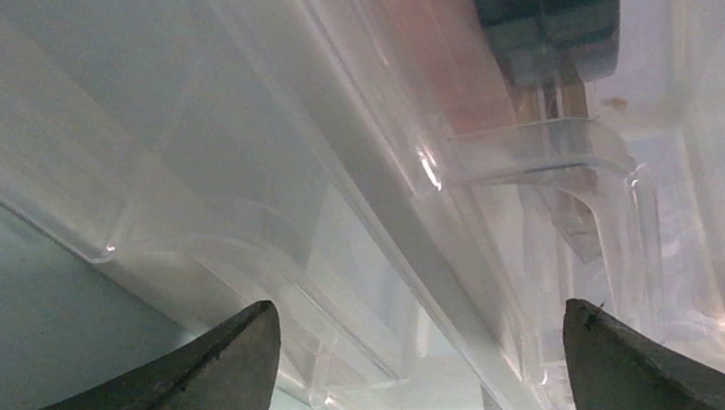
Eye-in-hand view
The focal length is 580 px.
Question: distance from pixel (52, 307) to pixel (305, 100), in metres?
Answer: 0.069 m

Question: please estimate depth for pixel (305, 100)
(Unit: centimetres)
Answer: 8.1 cm

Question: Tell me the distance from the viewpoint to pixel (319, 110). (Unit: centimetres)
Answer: 8.2 cm

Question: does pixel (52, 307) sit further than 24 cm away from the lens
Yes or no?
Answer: no

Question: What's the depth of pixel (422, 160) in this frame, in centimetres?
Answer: 9.9 cm

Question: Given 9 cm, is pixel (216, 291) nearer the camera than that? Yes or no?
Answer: no

